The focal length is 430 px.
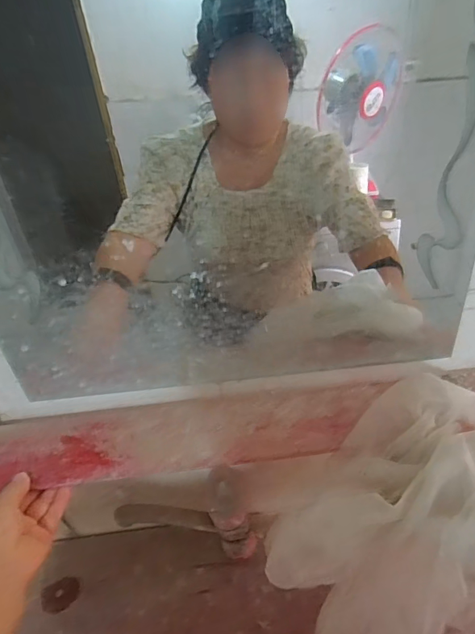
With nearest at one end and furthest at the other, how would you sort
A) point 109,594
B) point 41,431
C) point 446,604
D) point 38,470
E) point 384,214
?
point 446,604
point 38,470
point 41,431
point 109,594
point 384,214

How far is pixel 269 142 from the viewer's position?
2.852 feet

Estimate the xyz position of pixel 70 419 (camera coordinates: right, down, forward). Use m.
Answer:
(-0.190, 0.120, 0.504)

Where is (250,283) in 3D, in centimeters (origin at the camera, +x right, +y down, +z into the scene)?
(3.3, -7.3, 99.2)

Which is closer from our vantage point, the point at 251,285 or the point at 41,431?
the point at 41,431

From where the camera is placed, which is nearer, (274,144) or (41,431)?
(41,431)

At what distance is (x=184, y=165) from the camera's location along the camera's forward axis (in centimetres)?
91.3

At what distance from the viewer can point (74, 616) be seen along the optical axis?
57.8cm

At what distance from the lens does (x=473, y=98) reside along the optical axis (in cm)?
36.2

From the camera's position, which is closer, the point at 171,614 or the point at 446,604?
the point at 446,604

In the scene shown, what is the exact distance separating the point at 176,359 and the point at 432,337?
294 mm

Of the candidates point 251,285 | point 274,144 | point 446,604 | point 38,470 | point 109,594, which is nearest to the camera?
point 446,604

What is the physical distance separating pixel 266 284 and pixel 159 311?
58.3 cm

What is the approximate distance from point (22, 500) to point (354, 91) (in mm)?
1754

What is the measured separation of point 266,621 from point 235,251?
2.278 ft

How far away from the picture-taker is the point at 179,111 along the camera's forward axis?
85.29 inches

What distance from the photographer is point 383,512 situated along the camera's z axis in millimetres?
357

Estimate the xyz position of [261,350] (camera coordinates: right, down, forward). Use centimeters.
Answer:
(2.8, 3.9, 48.7)

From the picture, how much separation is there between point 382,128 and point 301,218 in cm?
117.3

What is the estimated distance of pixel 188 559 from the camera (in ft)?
1.981

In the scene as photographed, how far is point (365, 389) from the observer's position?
48.7 centimetres

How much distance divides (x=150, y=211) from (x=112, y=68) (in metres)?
1.517

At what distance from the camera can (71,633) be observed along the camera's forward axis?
563 mm
